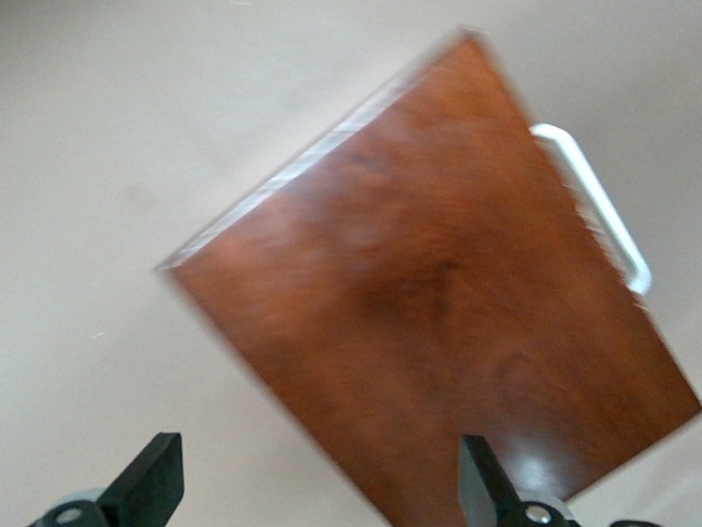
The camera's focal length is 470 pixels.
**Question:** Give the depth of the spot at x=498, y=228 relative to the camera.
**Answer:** 32.0 cm

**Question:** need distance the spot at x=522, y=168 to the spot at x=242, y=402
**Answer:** 42.5 cm

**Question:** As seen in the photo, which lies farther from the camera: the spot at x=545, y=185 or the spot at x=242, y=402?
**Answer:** the spot at x=242, y=402

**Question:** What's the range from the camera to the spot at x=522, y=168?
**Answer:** 31.1 cm

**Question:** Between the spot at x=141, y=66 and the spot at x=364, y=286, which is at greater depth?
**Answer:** the spot at x=141, y=66

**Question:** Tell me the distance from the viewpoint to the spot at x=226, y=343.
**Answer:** 33.1 cm

